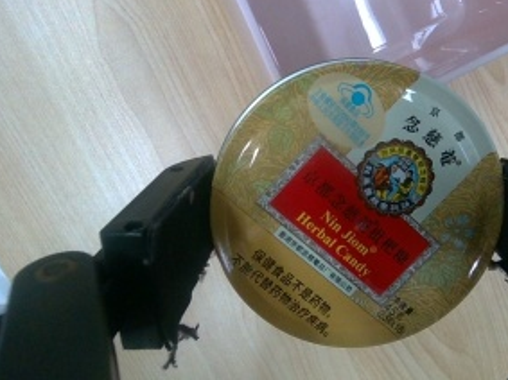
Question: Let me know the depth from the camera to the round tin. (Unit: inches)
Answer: 3.3

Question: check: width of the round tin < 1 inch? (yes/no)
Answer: no

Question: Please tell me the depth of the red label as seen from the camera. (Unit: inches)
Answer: 3.4

